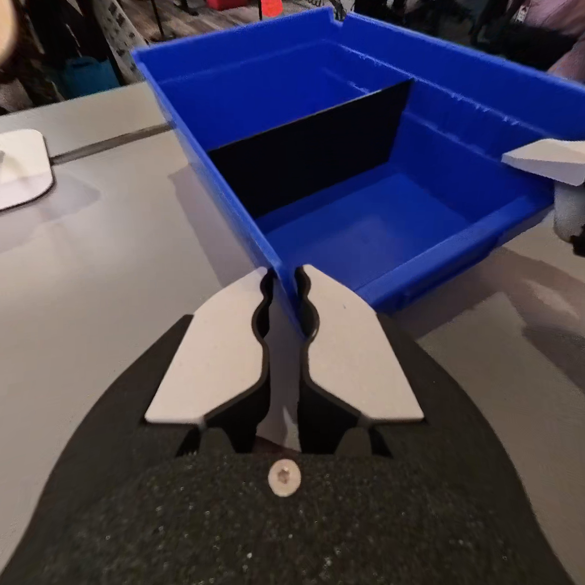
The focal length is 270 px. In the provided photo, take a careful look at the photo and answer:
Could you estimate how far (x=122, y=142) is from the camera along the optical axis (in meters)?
0.338

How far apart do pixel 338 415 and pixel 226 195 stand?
116mm

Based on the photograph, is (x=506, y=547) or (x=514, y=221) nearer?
(x=506, y=547)

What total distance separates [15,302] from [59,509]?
241mm

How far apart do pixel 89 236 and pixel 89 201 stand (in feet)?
0.180

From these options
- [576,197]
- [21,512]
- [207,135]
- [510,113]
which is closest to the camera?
[21,512]

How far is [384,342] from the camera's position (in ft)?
0.275

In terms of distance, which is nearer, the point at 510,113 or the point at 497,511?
the point at 497,511

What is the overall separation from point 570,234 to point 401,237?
10.3 cm

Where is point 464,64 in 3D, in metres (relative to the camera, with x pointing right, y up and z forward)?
(0.126, 0.168, 0.199)

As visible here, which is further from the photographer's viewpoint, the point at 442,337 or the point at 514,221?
the point at 442,337

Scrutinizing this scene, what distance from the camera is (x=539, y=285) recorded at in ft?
0.718

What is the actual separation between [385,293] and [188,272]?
0.163 metres

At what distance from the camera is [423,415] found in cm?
6.4

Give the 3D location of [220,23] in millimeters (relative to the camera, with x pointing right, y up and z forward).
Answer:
(-780, 2891, 2858)

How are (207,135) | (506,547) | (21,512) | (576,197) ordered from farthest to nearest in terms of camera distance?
1. (207,135)
2. (576,197)
3. (21,512)
4. (506,547)

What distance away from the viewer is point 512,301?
0.210m

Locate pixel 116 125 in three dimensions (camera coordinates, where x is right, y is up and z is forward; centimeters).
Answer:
(-24.1, 22.8, 36.2)

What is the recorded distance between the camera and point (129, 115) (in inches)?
14.81

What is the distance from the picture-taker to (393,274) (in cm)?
14.2

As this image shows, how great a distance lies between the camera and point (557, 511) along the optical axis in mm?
142

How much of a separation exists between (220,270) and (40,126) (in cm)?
37.6

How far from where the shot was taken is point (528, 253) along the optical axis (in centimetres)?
23.6
